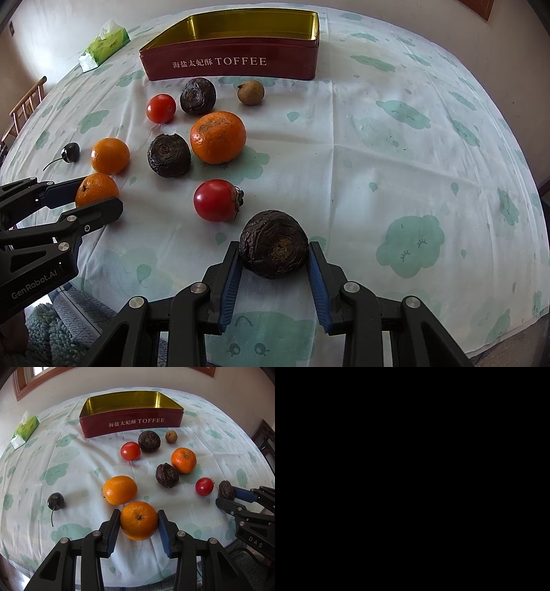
For the log: distance between the dark cherry at column 55, row 501 and the point at column 220, row 534? (Unit: cm) Use a full sentence. -> Measured in 3D, the distance from the dark cherry at column 55, row 501 to the point at column 220, row 534 is 23.7 centimeters.
Which is the more distant of the dark cherry at column 55, row 501 and the point at column 115, row 571? Use a full sentence. -> Looking at the dark cherry at column 55, row 501 and the point at column 115, row 571, the one further back is the dark cherry at column 55, row 501.
How far does the camera sit from the point at column 60, row 485? (Unit: cm) Use a full sentence. -> The point at column 60, row 485 lies at roughly 15.2 centimeters from the camera.
Does the brown longan at column 171, row 437 appear closer to the camera than the orange mandarin at column 139, row 520 in this picture? Answer yes or no. -> no
I want to know how far the open red TOFFEE tin at column 130, row 422 is from the camera. (Unit: cm) Use a full sentence. -> The open red TOFFEE tin at column 130, row 422 appears at a camera distance of 21.1 centimeters.
